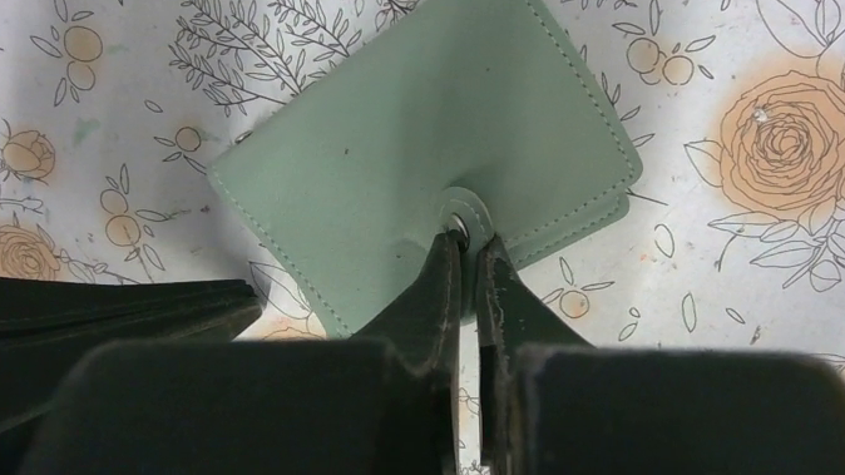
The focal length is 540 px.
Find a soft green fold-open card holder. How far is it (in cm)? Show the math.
Location: (464, 104)
Edge pixels: (292, 273), (584, 65)
Size in pixels = √((584 - 292)² + (273 - 65)²) = 359 px
Physical size ≈ 10.3 cm
Distance = focal length · physical size / size in pixels = 540 · 10.3 / 359 = 15.5 cm
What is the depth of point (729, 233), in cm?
15.8
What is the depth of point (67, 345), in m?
0.12
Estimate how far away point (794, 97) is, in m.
0.15
